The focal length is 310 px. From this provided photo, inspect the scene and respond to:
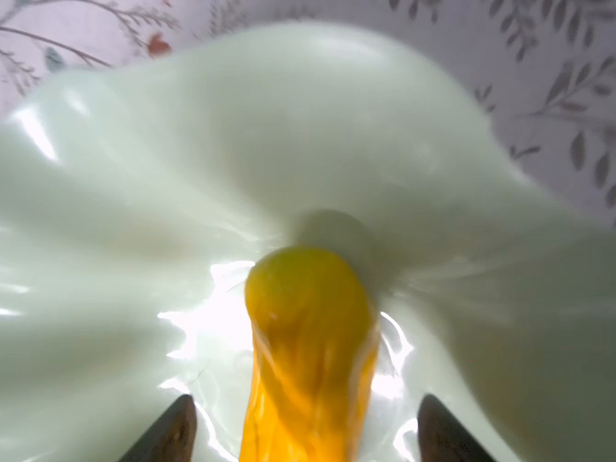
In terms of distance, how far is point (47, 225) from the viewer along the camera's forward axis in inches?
3.56

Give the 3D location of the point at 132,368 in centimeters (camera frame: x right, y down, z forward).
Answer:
(-8.1, 5.9, 14.1)

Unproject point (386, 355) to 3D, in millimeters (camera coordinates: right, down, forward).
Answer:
(31, 47, 123)

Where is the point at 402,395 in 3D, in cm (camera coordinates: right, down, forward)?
(3.8, 6.2, 12.4)

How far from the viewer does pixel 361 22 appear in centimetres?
10.8

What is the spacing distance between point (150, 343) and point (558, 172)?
0.173 metres

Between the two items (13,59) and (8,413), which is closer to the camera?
(8,413)

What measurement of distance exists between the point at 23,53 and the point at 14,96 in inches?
0.79

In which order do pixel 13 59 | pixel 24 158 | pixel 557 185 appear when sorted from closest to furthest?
pixel 24 158
pixel 557 185
pixel 13 59

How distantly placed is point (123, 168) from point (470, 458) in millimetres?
107

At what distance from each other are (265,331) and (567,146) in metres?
0.110

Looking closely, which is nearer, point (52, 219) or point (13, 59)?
point (52, 219)

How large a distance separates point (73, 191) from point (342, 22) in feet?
0.325

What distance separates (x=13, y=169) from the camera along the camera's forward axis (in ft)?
0.263

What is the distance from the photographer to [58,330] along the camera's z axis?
0.374ft

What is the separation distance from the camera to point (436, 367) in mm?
120

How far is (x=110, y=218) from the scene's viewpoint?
95mm

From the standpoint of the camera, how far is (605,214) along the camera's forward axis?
10.1 centimetres

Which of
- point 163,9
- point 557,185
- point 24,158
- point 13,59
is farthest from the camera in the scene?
point 13,59

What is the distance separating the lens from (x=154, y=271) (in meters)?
0.120

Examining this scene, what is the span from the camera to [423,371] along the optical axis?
12.0 cm

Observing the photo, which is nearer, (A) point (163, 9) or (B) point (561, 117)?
(B) point (561, 117)

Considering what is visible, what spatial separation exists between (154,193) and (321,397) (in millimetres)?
73
